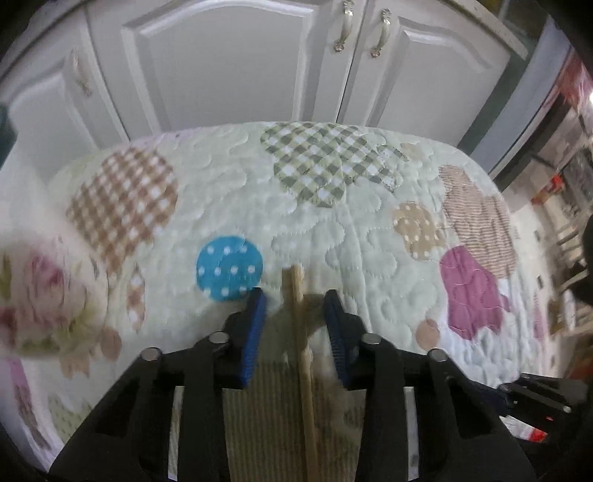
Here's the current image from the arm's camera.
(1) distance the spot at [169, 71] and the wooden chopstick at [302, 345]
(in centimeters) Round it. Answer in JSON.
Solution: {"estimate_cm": 42}
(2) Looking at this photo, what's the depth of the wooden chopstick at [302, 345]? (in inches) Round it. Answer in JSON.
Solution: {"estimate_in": 4}
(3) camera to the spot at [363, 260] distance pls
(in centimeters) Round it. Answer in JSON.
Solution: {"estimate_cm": 14}
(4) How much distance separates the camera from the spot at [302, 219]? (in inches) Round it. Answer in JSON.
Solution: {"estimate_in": 6}
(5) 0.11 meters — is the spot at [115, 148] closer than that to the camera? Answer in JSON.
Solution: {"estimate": false}
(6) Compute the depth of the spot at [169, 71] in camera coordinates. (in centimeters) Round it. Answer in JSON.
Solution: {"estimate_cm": 25}
